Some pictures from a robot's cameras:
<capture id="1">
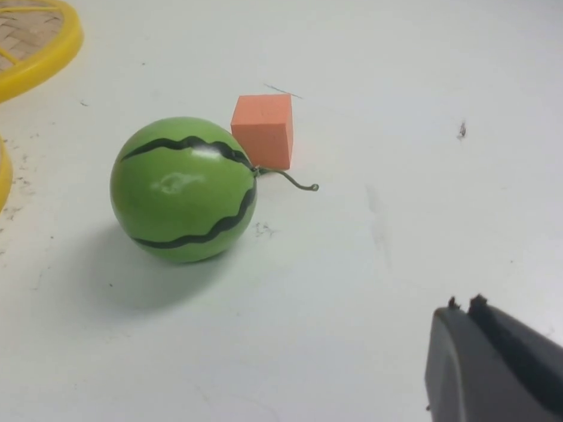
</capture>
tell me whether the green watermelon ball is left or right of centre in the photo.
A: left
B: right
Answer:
A
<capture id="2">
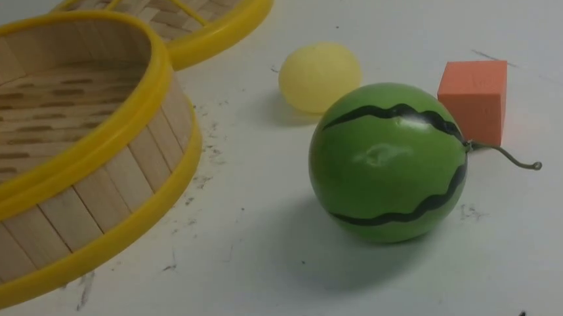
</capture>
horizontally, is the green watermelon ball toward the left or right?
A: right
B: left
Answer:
A
